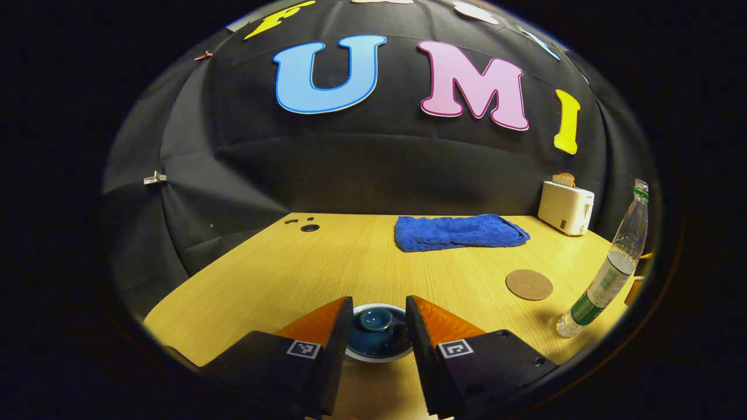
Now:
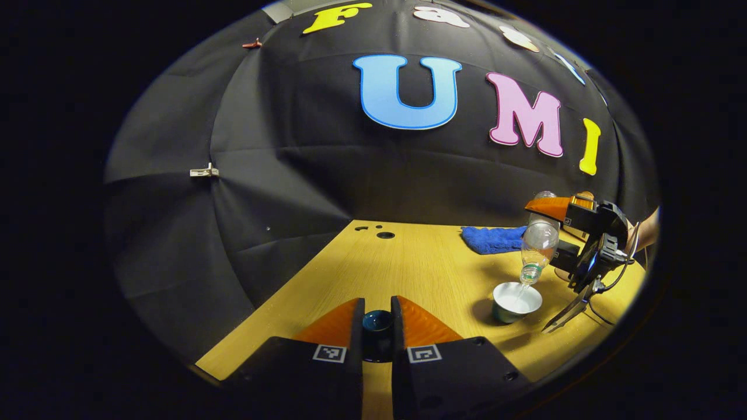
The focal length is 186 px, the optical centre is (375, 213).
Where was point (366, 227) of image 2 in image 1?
[296, 220]
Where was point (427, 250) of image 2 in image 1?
[340, 245]
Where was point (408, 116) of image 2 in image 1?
[321, 99]
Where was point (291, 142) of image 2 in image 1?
[224, 141]
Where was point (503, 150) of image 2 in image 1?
[442, 123]
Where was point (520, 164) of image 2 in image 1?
[469, 140]
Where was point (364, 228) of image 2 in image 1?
[294, 221]
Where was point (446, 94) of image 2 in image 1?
[364, 70]
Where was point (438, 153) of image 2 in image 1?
[359, 134]
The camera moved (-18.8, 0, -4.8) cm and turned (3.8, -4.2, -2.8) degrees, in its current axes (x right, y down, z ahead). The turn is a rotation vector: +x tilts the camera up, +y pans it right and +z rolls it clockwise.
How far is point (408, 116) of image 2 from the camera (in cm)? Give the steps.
Same point in image 1: (321, 99)
Lens distortion: too large to triangulate
Depth by eye ≈ 46.5 cm
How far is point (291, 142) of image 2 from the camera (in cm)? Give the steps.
Same point in image 1: (224, 141)
Lens distortion: too large to triangulate
Depth by eye ≈ 54.8 cm
